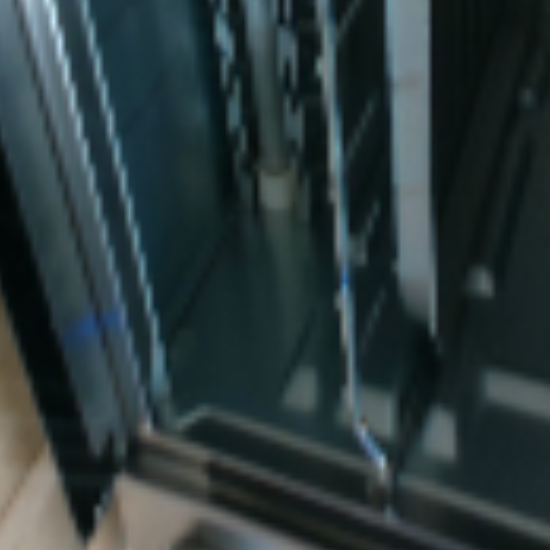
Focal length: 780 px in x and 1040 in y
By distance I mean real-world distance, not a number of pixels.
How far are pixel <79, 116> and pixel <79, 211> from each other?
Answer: 2.1 cm
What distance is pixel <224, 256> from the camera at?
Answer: Estimated at 29.6 cm.
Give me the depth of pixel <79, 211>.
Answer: 22.0 cm or so.
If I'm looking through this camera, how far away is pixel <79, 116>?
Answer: 21.2 cm or so.
